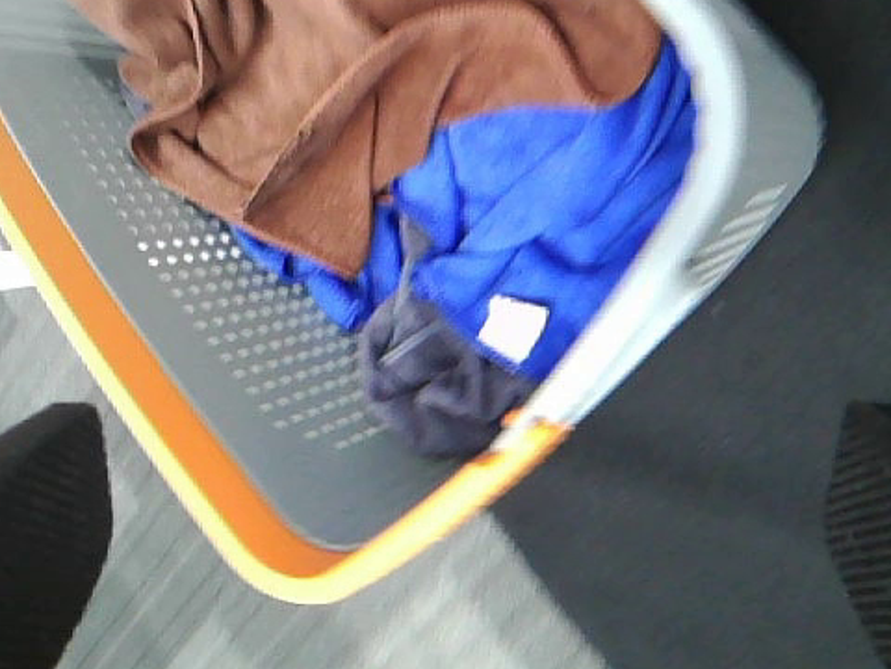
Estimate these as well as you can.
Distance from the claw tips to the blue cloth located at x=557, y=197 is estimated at 26.9 cm.
